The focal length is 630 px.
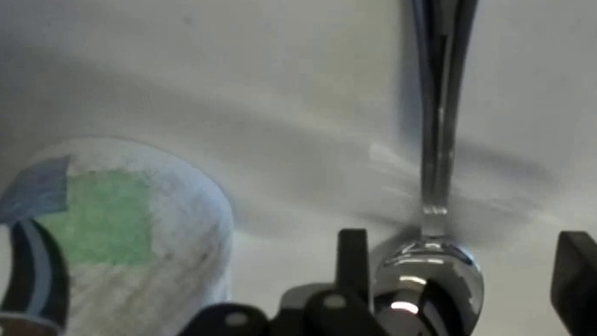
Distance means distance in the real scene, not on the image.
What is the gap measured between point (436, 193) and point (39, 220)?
3.82 inches

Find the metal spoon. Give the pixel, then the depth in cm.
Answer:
[437, 291], 18.1 cm

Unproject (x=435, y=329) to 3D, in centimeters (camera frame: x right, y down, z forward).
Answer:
(4.1, 4.8, 18.3)

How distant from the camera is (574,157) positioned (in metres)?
0.15

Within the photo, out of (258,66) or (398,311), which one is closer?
(258,66)

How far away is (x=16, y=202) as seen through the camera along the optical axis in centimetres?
15.7

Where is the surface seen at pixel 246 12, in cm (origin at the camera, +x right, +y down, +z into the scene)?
(-1.1, -3.2, 13.3)

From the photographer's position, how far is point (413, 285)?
18.2cm

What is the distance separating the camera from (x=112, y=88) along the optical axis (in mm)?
154

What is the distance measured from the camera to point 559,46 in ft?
0.43

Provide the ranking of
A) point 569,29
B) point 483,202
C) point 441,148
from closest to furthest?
point 569,29, point 441,148, point 483,202

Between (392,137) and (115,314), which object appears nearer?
(115,314)

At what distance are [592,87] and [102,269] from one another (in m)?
0.12

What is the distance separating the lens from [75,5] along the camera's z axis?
13.7 centimetres

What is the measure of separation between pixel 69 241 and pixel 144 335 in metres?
0.03

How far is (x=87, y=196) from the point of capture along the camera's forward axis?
0.15 metres

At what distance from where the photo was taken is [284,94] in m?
0.15

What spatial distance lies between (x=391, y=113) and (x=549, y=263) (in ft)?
0.27
